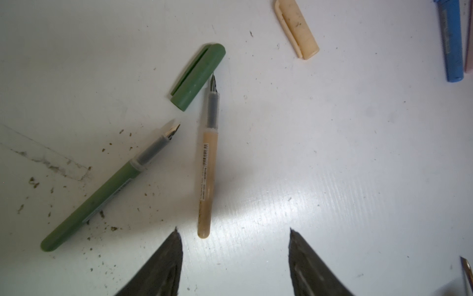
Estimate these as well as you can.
how far do my fingers have to go to hit the green cap at x=199, y=71, each way
1.0 in to the left; 3.1 in up; 3.0 in forward

How far must you still advance to be level with the tan pen at x=211, y=134?
2.6 in

Along the gripper frame's vertical axis, how far is the tan pen at x=211, y=134 from where the gripper points?
1.4 in up

Relative to the gripper, how far over to the left or right is the tan pen at x=211, y=134?
0.8 in to the left

